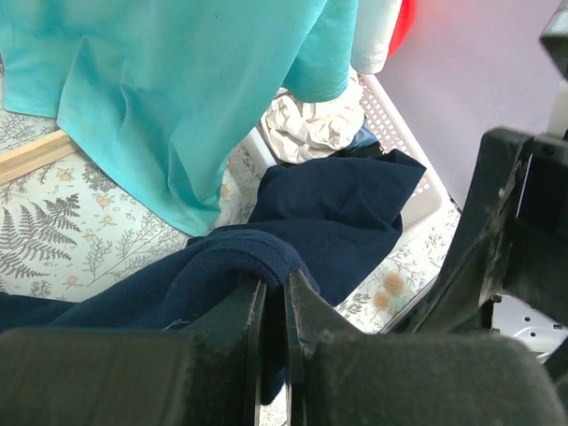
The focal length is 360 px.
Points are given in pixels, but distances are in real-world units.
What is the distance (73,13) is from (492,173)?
1.563 ft

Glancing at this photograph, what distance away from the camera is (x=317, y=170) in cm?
47.1

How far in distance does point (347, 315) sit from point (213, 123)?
36.6 centimetres

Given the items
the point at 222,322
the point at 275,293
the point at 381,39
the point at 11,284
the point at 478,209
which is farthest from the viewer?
the point at 11,284

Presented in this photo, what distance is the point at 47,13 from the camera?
1.428ft

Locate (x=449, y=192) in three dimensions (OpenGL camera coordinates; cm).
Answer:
(37.0, 4.5, -81.2)

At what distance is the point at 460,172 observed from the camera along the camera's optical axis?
0.77m

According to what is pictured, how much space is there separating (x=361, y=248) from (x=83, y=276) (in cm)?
34.7

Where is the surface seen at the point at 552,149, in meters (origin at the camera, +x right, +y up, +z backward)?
(0.121, 0.028, -0.164)

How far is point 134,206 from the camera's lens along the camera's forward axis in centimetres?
50.0

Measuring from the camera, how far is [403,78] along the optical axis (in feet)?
2.54

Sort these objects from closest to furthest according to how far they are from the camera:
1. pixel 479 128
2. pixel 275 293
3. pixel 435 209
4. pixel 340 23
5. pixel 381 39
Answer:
pixel 275 293 → pixel 340 23 → pixel 381 39 → pixel 435 209 → pixel 479 128

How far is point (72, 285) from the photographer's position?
439 millimetres

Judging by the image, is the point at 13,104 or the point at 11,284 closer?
the point at 11,284

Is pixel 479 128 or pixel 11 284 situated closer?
pixel 11 284

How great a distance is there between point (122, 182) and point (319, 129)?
0.953 ft

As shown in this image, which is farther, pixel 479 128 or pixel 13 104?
pixel 479 128

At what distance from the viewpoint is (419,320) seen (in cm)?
18.5

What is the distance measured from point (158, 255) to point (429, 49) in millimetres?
624

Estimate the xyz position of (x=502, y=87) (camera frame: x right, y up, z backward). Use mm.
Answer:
(382, 220, -639)

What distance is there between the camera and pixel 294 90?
0.965 feet

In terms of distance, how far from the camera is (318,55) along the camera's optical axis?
9.75 inches

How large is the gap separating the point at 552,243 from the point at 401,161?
34.5 cm
